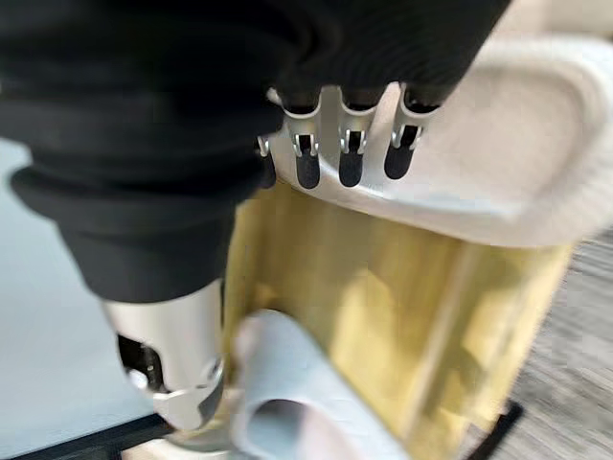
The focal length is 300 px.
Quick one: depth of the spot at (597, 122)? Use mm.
About 132 millimetres
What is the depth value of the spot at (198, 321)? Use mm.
About 61 millimetres
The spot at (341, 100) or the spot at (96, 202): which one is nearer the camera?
The spot at (96, 202)
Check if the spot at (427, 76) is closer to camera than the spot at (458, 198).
Yes
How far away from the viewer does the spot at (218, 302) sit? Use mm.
About 65 millimetres
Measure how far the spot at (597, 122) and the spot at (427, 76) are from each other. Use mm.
About 120 millimetres
